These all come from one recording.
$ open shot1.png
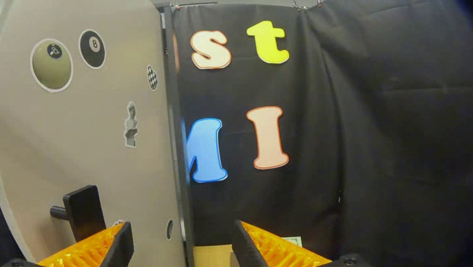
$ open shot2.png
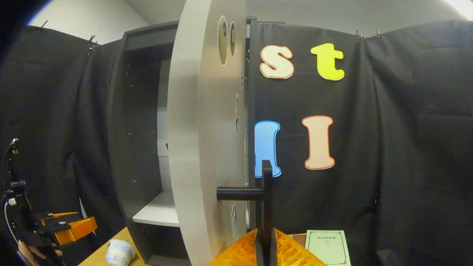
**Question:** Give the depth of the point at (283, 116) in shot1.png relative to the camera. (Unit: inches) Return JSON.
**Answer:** {"estimate_in": 39.4}

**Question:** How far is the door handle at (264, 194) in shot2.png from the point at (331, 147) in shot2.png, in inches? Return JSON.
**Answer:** {"estimate_in": 36.9}

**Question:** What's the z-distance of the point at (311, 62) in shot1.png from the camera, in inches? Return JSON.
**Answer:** {"estimate_in": 40.9}

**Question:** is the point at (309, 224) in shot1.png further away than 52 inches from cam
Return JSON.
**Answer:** {"estimate": false}

